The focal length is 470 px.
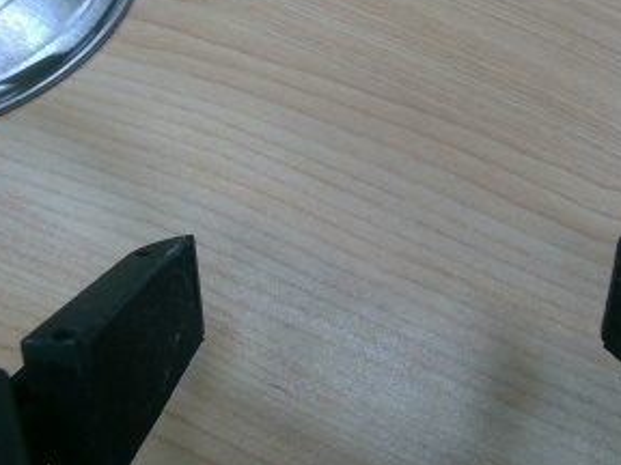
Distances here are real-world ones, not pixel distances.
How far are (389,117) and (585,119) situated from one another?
0.07m

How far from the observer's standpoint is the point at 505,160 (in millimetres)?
139

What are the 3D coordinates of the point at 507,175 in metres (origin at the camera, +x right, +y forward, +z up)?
(0.060, 0.136, 0.017)

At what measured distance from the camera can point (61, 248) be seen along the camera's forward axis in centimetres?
13.0

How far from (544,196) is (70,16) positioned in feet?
0.53

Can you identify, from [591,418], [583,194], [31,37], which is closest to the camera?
[591,418]

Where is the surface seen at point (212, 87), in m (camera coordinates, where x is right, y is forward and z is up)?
(-0.030, 0.151, 0.046)

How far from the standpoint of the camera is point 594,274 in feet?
0.40

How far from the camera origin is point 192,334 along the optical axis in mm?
96

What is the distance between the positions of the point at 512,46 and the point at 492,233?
0.07 m

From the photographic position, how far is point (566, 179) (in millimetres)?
136

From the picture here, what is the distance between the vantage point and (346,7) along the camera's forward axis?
0.17 metres

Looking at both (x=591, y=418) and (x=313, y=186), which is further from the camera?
(x=313, y=186)

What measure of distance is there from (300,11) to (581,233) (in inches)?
4.68

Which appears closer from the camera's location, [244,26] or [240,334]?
[240,334]

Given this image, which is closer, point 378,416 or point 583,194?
point 378,416

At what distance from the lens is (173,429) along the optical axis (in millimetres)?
111

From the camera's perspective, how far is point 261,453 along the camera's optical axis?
0.11 meters

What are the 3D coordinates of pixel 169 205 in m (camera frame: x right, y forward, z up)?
(-0.039, 0.135, 0.008)

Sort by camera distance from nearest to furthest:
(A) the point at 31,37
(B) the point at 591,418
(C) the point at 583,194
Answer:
(B) the point at 591,418, (C) the point at 583,194, (A) the point at 31,37

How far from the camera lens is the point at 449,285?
4.85 inches

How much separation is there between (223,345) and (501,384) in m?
0.07
